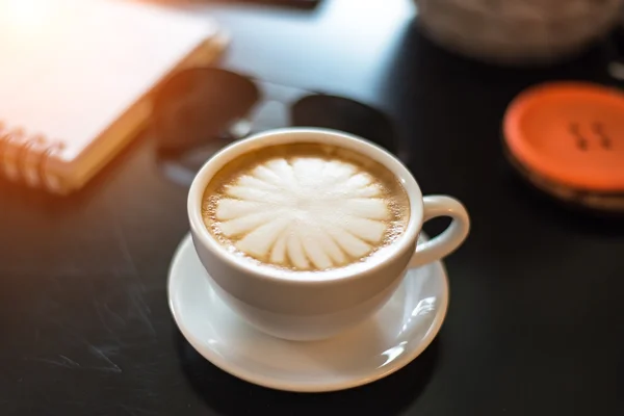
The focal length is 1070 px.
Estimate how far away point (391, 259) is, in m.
0.475
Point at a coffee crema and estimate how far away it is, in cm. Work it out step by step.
Position in the image: (304, 207)
Edge pixels: (202, 205), (408, 209)
Apparent size = √((408 − 202)² + (209 − 205)²) = 206 px
Physical size ≈ 9.7 cm
Depth = focal length × physical size / apparent size = 1070 × 9.7 / 206 = 50.4 cm
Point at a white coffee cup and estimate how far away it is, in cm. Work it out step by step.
Position in the image: (322, 288)
Edge pixels: (206, 269), (468, 230)
Apparent size = √((468 − 206)² + (269 − 230)²) = 265 px
Physical size ≈ 11.8 cm
Depth = focal length × physical size / apparent size = 1070 × 11.8 / 265 = 47.6 cm
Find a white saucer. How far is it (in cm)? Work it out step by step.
Position in the image: (316, 356)
Edge pixels: (179, 327), (433, 337)
Apparent size = √((433 − 179)² + (337 − 327)²) = 254 px
Physical size ≈ 11.9 cm
Depth = focal length × physical size / apparent size = 1070 × 11.9 / 254 = 50.1 cm
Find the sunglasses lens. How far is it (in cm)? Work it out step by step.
Position in the image: (344, 119)
Edge pixels: (294, 104), (394, 133)
Apparent size = √((394 − 294)² + (133 − 104)²) = 104 px
Physical size ≈ 6.4 cm
Depth = focal length × physical size / apparent size = 1070 × 6.4 / 104 = 65.8 cm
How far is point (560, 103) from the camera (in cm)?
65.9
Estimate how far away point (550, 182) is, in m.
0.598
